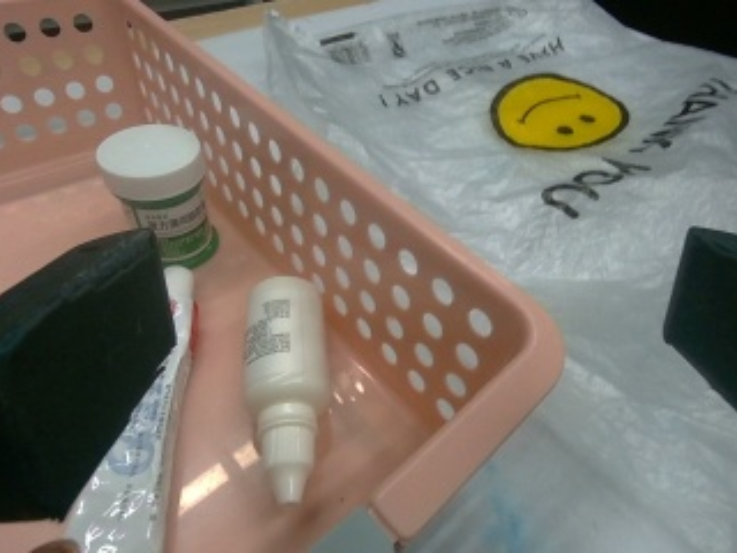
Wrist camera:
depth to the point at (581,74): 41 cm
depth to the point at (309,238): 20 cm
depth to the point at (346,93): 34 cm
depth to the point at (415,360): 17 cm
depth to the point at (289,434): 16 cm
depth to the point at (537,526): 17 cm
